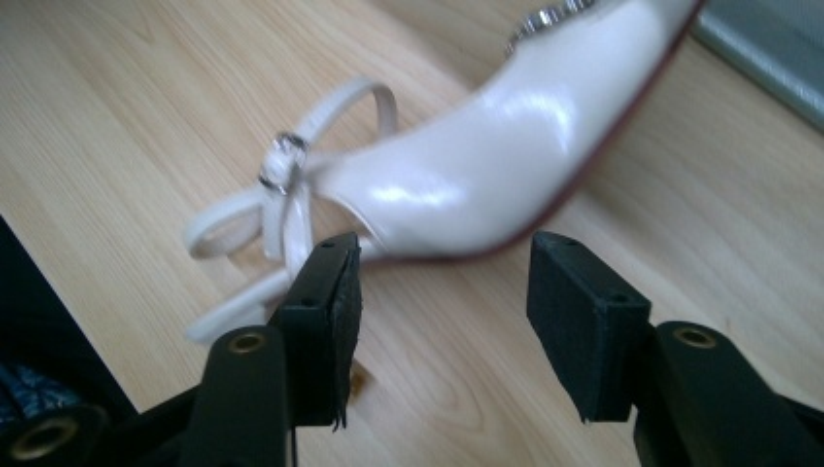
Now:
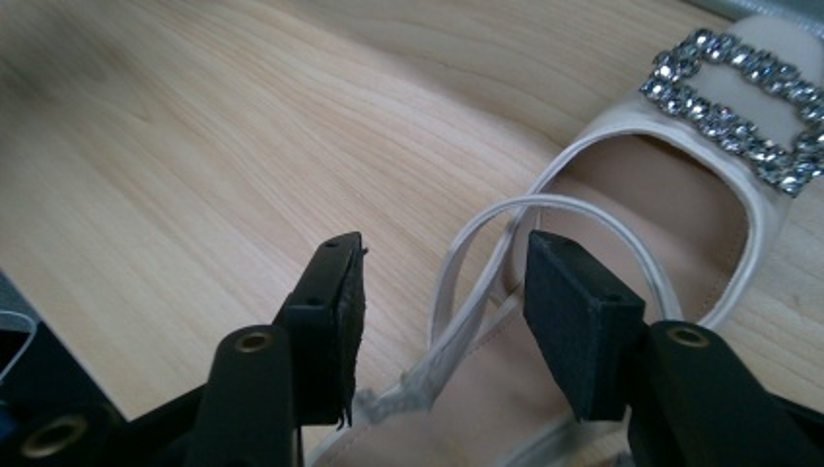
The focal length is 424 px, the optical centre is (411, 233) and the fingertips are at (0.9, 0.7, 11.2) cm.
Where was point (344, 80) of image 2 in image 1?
[360, 44]
